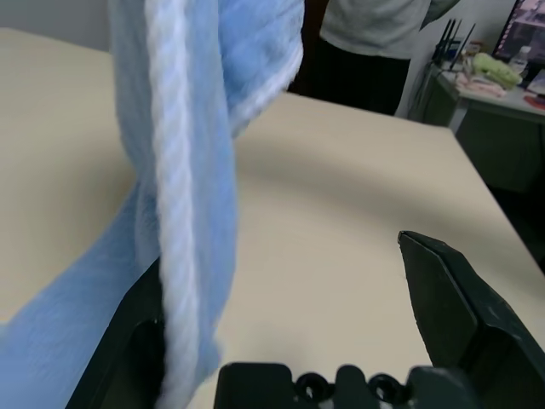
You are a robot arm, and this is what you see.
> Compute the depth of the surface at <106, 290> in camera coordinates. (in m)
Approximately 0.207 m.
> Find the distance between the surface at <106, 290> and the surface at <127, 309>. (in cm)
Approximately 15.1 cm.
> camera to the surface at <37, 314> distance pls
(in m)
Approximately 0.198 m.
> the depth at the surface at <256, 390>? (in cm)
Approximately 6.0 cm.
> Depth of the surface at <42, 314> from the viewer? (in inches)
Approximately 7.8 in.
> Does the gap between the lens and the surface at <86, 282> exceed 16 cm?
Yes.
